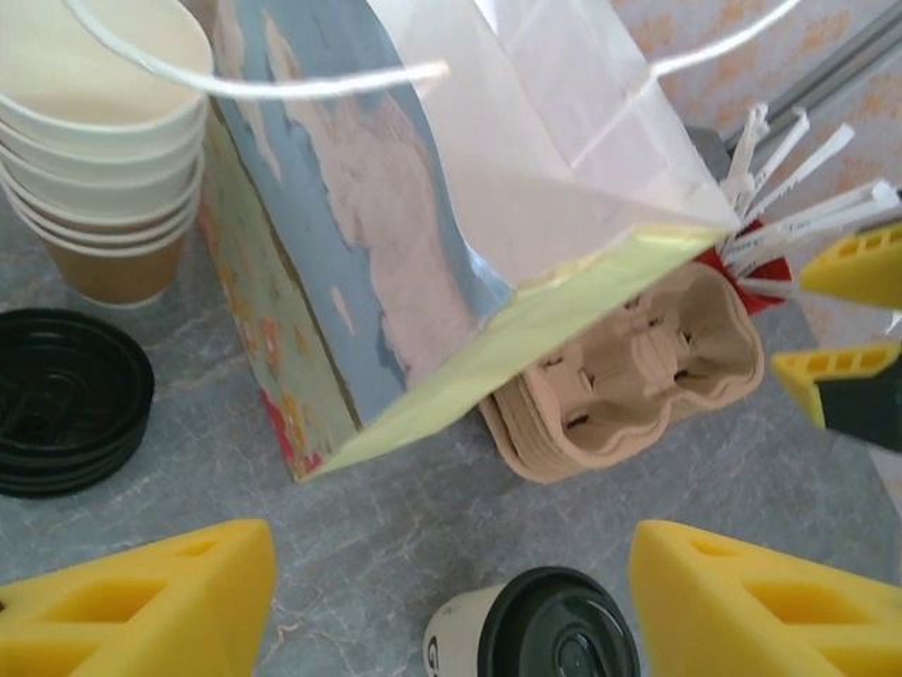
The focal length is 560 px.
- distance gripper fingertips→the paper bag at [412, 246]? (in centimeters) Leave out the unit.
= 9.8
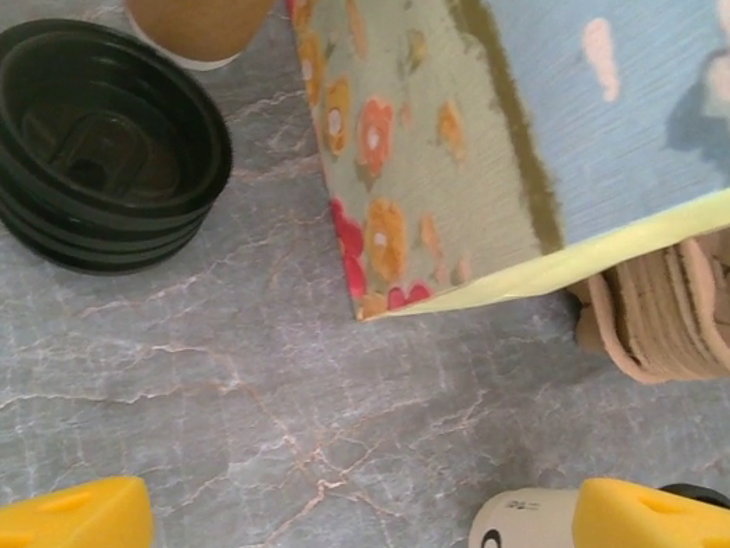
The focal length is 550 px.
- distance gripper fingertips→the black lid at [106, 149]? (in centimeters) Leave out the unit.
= 17.8
